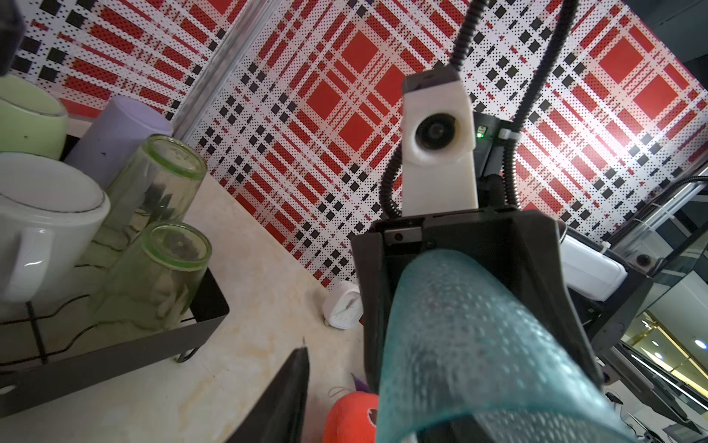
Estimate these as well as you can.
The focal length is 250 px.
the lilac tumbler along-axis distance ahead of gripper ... 233 mm.
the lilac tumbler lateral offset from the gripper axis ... 257 mm to the left.
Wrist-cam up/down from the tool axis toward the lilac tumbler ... Up.
